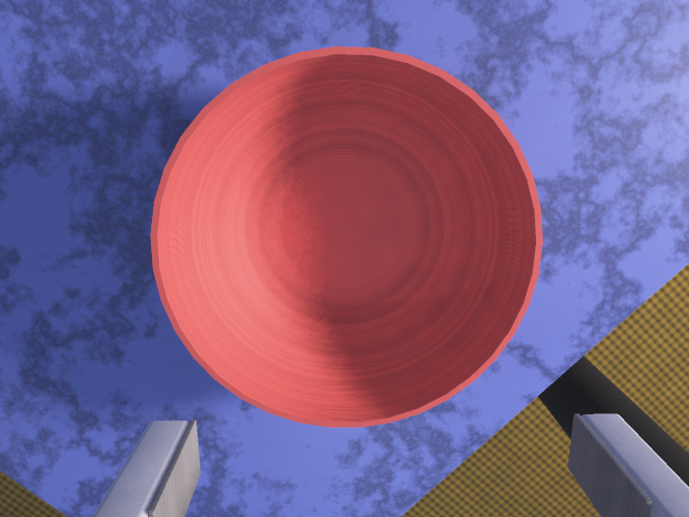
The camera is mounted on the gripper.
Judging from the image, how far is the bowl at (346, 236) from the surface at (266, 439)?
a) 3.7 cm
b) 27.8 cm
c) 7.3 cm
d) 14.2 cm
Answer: d)
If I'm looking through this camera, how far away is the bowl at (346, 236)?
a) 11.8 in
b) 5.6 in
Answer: a)
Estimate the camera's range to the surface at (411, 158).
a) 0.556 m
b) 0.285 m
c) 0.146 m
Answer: b)
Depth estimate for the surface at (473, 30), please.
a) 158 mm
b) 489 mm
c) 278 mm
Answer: c)
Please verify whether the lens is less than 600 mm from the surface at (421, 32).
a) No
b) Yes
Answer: b)
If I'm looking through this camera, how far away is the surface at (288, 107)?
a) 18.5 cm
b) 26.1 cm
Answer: b)
